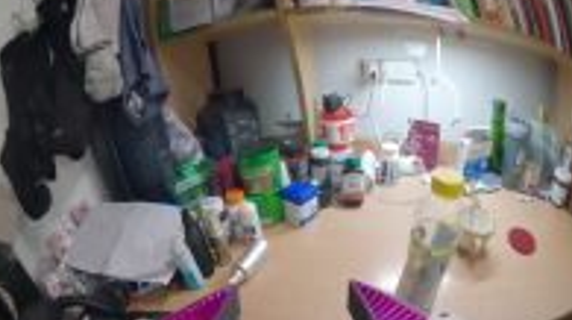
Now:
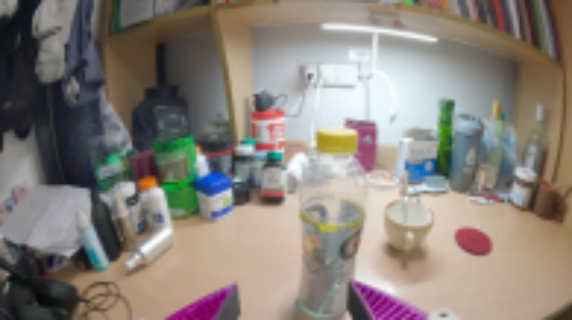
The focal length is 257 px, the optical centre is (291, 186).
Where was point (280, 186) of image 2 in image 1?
[360, 190]
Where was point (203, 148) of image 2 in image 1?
[282, 154]
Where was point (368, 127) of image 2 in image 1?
[431, 128]
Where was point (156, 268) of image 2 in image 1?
[255, 281]
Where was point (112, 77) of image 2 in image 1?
[170, 84]
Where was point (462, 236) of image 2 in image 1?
[513, 236]
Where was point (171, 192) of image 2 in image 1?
[259, 203]
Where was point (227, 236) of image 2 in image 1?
[318, 243]
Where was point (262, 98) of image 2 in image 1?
[332, 100]
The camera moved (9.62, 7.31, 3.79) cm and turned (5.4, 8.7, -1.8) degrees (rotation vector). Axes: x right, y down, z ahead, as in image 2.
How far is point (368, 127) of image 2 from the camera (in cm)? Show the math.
In image 1: (431, 128)
Lens distortion: too large to triangulate
Depth ~ 70.2 cm
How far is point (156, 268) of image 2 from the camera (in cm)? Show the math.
In image 1: (255, 281)
Lens distortion: too large to triangulate
Depth ~ 38.0 cm
